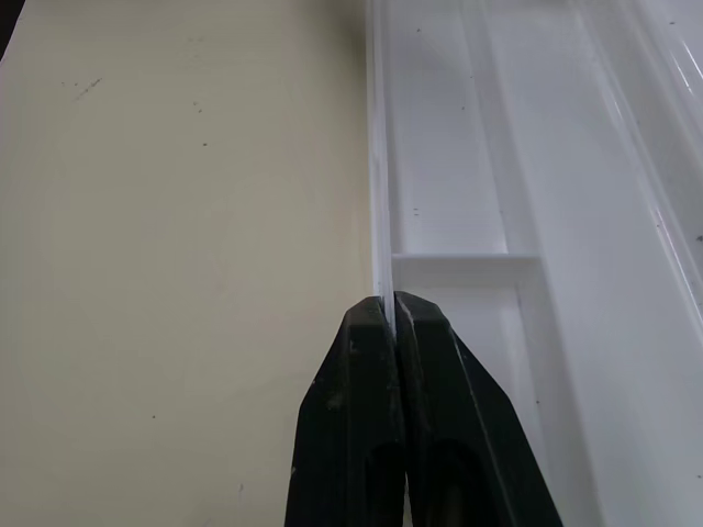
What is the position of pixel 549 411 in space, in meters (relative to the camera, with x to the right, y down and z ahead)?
(0.049, 0.036, 0.105)

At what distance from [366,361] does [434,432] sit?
1.5 centimetres

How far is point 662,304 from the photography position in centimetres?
11.7

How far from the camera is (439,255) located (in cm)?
11.9

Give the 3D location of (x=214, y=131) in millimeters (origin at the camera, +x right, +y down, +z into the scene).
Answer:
(-45, -45, 149)

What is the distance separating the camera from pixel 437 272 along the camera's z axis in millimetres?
120

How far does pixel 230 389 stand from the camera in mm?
110

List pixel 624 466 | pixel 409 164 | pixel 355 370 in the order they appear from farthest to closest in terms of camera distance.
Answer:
pixel 409 164, pixel 624 466, pixel 355 370

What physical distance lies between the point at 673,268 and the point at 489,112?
0.07 metres

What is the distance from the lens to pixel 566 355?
0.11 meters

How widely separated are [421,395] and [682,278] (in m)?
0.10

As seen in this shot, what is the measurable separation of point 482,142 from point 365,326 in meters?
0.09

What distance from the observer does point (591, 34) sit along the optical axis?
0.16 m

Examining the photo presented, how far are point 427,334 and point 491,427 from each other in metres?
0.02

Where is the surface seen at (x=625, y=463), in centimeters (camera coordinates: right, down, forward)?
(6.4, 4.6, 9.9)

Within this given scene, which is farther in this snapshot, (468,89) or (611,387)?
(468,89)

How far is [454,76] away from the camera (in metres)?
0.15

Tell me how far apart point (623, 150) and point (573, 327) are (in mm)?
66

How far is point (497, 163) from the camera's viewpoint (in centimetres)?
14.0

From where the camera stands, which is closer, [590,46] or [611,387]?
[611,387]

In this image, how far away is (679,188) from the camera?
12.9 cm

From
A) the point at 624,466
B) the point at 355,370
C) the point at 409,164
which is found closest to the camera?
the point at 355,370

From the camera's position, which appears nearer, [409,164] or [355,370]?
[355,370]
